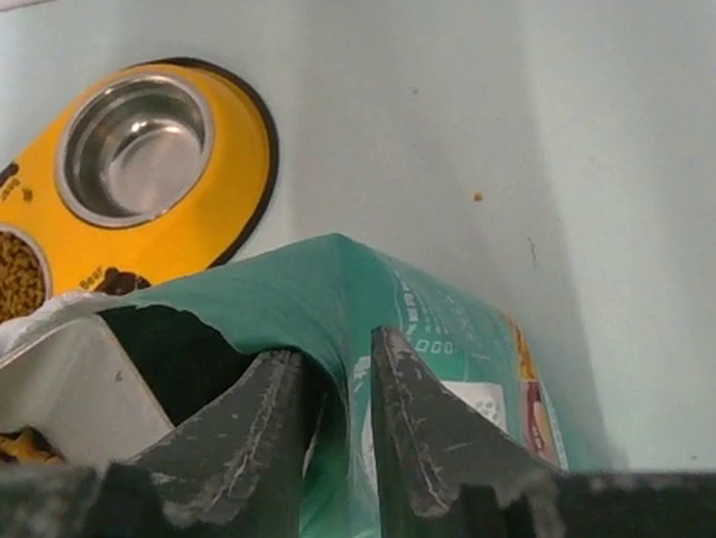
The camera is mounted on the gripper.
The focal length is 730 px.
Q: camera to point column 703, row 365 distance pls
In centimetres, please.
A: 47.4 centimetres
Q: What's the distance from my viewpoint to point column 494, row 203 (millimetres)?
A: 537 millimetres
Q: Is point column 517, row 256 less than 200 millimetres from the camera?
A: no
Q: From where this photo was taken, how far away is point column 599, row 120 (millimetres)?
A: 540 millimetres
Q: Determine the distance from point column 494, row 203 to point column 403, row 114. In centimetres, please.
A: 10.4 centimetres
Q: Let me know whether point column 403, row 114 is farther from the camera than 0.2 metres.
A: yes
